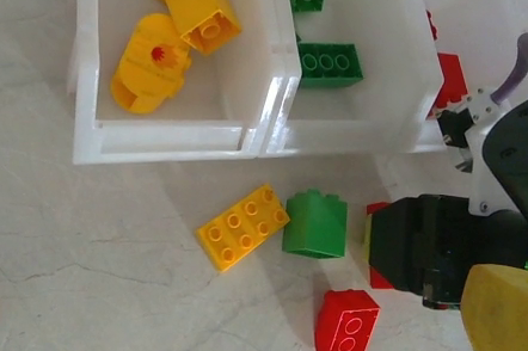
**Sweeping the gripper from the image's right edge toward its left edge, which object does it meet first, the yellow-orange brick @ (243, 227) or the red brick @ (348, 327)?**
the red brick

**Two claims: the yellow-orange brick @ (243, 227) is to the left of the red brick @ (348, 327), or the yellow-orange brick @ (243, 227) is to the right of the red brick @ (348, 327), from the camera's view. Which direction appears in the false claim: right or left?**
right

